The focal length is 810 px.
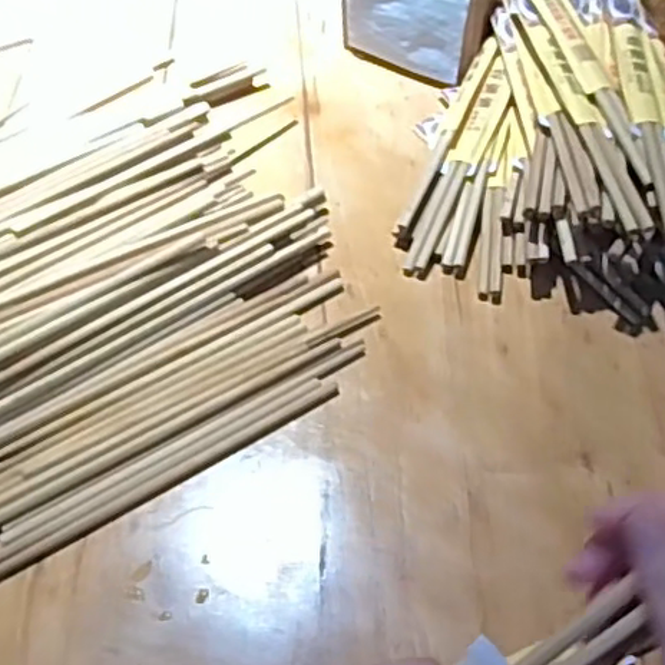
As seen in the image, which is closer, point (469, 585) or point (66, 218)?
point (469, 585)

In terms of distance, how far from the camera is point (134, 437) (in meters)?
0.478

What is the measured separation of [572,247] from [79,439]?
1.069 ft

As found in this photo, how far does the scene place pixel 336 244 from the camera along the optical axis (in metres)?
0.577

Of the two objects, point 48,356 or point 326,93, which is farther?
point 326,93

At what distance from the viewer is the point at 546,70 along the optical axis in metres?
0.565

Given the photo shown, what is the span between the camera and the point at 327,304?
0.541 m

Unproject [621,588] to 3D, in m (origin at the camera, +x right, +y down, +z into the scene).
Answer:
(0.106, 0.094, 0.290)

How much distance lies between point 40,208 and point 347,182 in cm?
21.7

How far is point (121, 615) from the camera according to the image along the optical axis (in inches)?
16.41

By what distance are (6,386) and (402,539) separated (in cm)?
24.7

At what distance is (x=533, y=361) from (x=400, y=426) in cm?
10.0

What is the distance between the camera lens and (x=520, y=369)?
510 mm

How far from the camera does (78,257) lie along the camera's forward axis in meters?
0.526

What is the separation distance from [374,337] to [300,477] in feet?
0.359

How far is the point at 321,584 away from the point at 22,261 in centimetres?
27.9

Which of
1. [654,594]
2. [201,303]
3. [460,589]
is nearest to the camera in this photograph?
[654,594]

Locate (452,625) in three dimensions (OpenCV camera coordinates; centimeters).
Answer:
(6.2, 15.1, 40.7)

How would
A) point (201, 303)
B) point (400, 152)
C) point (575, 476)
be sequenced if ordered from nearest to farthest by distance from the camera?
point (575, 476) < point (201, 303) < point (400, 152)

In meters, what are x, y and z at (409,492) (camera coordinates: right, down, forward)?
(0.044, 0.091, 0.456)

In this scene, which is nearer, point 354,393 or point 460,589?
point 460,589

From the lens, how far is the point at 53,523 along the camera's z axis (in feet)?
1.471

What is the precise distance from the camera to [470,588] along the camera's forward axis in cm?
42.1
